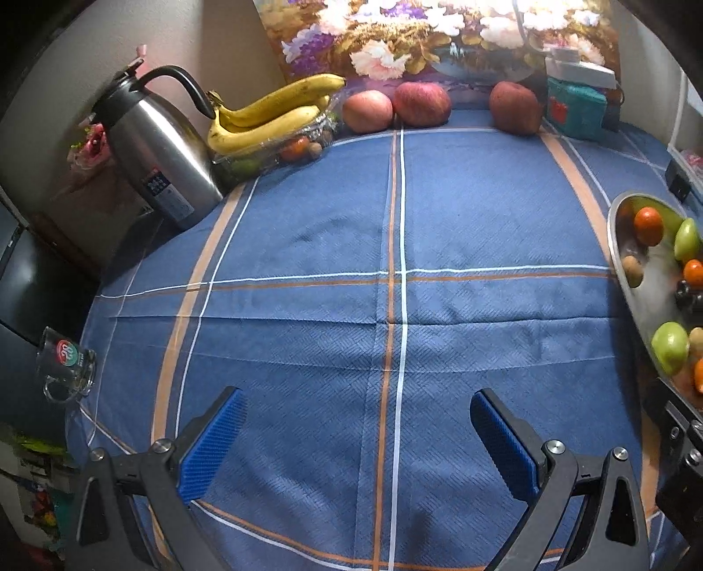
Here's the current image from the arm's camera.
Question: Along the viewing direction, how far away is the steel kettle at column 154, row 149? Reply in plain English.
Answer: It's roughly 0.231 m from the lens.

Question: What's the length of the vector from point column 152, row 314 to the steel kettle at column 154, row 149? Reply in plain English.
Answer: I'd say 0.221 m.

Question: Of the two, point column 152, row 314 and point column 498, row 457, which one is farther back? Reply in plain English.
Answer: I think point column 152, row 314.

